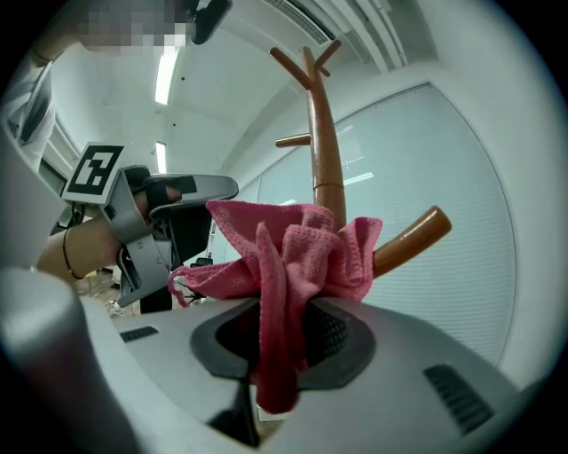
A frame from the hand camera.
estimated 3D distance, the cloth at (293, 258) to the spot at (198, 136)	315 cm
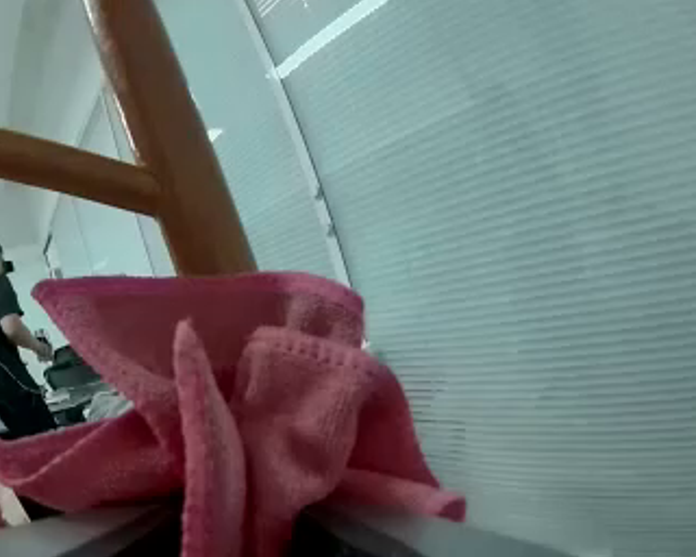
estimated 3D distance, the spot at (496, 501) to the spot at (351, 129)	101 cm
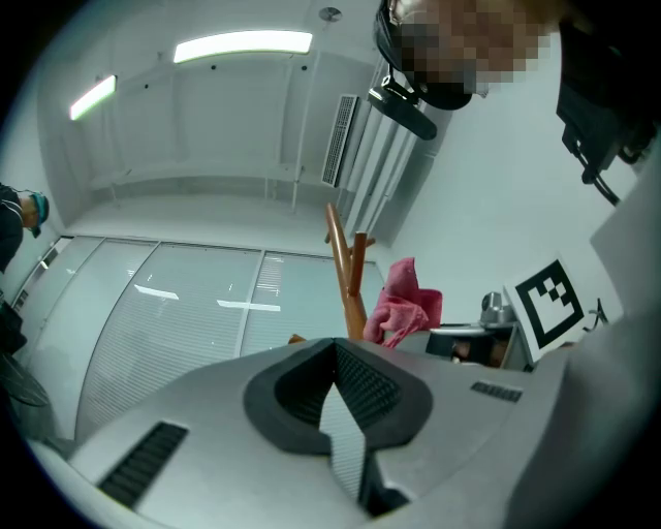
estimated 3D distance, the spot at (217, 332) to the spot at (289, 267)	65 cm
